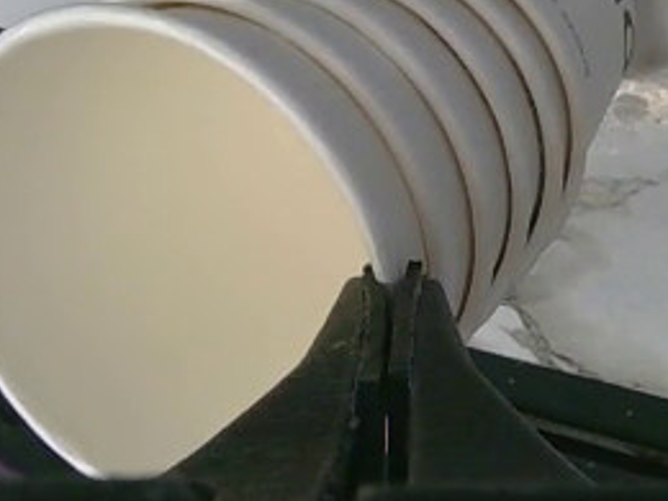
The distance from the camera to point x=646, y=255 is 35 cm.
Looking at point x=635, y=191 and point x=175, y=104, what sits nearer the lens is point x=175, y=104.
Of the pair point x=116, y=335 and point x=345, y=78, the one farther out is point x=116, y=335.
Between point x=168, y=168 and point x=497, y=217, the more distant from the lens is point x=168, y=168.
